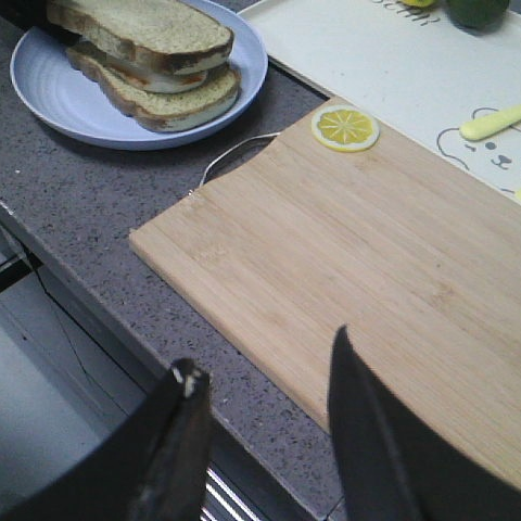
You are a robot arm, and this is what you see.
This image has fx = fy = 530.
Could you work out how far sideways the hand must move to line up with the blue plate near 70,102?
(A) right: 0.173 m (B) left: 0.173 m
(B)
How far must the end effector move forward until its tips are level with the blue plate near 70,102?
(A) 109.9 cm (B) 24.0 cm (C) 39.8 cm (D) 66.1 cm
(C)
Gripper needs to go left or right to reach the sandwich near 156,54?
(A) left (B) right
(A)
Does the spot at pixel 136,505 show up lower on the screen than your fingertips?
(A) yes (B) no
(A)
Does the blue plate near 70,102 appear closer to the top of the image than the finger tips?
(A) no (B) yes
(B)
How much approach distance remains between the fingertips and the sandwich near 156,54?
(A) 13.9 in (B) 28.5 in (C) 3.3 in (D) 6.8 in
(A)
